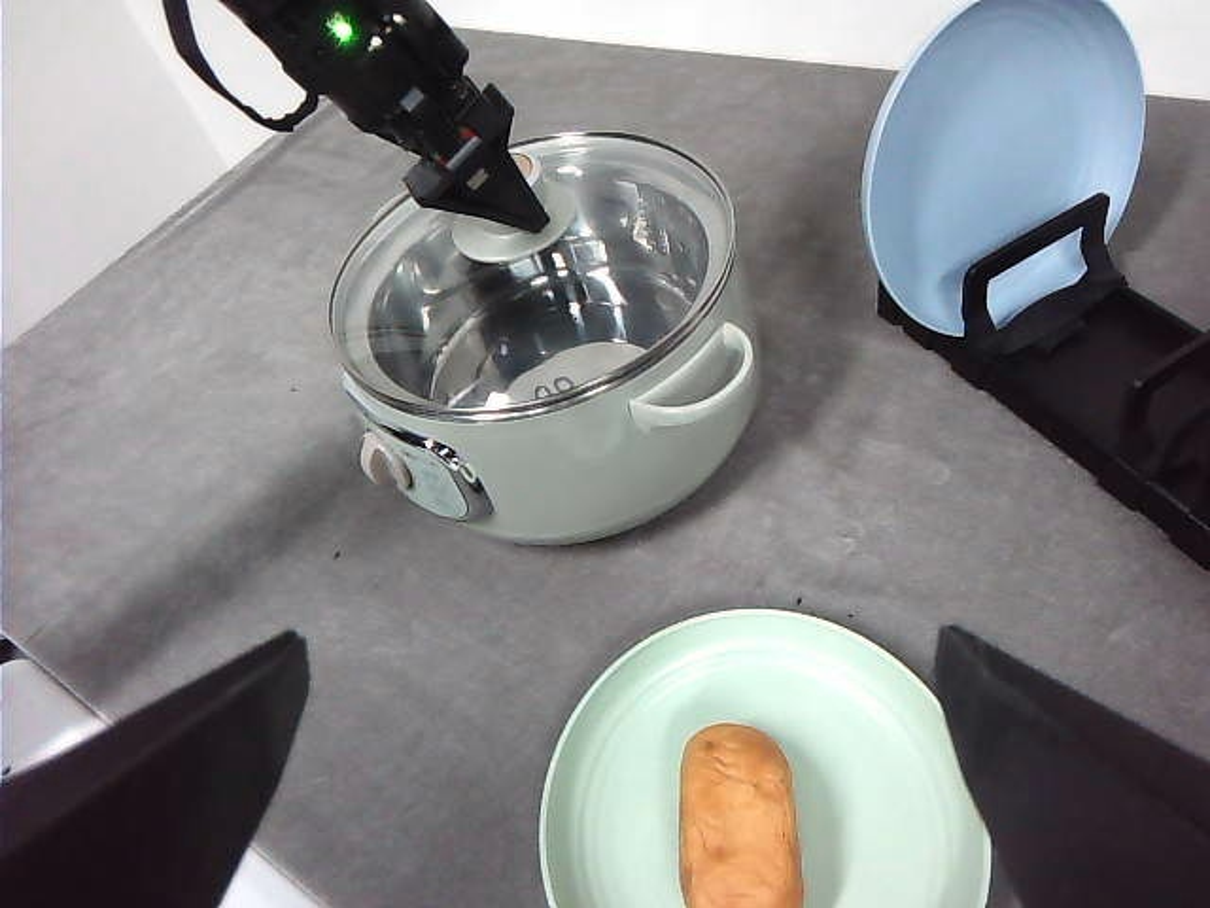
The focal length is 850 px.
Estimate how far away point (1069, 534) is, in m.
0.465
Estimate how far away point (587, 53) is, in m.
0.928
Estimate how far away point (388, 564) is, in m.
0.549
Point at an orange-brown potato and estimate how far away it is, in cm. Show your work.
Position in the image: (742, 859)
Edges: (681, 816), (795, 816)
Apparent span = 795 − 681 = 114 px
Physical span ≈ 4.8 cm
Depth = focal length × physical span ÷ apparent span = 850 × 4.8 ÷ 114 = 35.8 cm
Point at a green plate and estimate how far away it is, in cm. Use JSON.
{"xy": [893, 833], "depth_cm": 38.6}
